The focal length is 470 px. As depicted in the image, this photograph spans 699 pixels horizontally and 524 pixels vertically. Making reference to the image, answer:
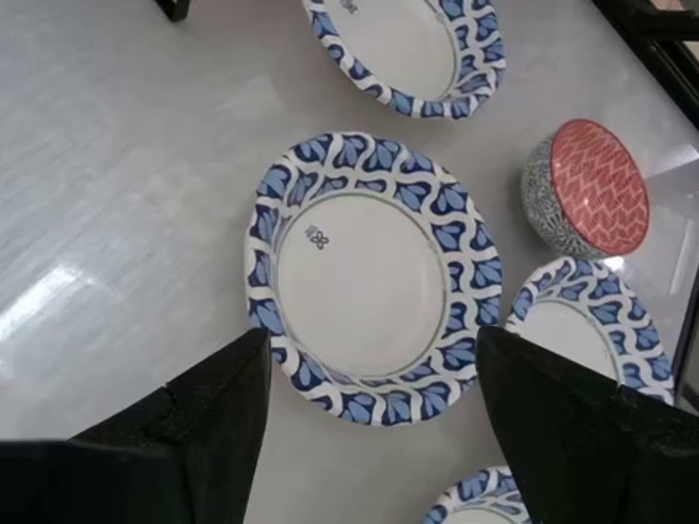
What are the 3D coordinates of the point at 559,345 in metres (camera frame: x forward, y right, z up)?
(0.406, 0.179, -0.071)

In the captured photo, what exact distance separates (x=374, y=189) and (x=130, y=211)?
0.164 meters

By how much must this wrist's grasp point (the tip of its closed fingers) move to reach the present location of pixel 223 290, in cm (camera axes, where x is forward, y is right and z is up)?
(17.9, -8.4, 0.3)

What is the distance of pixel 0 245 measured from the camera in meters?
0.238

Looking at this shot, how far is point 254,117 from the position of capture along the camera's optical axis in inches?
12.87

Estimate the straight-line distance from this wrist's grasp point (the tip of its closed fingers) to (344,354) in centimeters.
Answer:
20.8

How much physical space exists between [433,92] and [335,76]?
0.289 ft

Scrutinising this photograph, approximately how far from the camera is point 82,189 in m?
0.264

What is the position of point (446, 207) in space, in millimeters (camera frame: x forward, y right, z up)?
(344, 69, 39)

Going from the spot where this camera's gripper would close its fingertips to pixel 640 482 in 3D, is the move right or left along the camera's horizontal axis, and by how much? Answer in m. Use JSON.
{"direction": "right", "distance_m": 0.030}

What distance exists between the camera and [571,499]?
7.3 centimetres

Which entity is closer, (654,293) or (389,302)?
(389,302)

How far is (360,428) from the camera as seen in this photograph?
30.8cm

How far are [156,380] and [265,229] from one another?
10.5 centimetres

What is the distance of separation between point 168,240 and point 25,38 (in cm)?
14.4

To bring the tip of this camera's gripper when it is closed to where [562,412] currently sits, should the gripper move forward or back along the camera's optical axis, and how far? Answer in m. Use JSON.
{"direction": "back", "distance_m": 0.036}

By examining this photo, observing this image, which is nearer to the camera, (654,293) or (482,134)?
(482,134)

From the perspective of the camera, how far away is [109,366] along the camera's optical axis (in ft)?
0.818

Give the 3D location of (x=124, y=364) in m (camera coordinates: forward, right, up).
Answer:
(0.253, -0.124, -0.056)

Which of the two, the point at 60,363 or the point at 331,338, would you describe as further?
the point at 331,338

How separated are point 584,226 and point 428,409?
0.660ft

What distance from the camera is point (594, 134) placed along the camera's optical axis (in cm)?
41.5

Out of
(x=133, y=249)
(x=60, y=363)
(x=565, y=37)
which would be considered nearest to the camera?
(x=60, y=363)

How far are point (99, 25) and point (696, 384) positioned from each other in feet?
7.268

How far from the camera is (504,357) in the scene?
0.301 ft

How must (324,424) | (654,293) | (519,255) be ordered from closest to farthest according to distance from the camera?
(324,424) < (519,255) < (654,293)

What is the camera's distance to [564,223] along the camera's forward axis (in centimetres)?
37.3
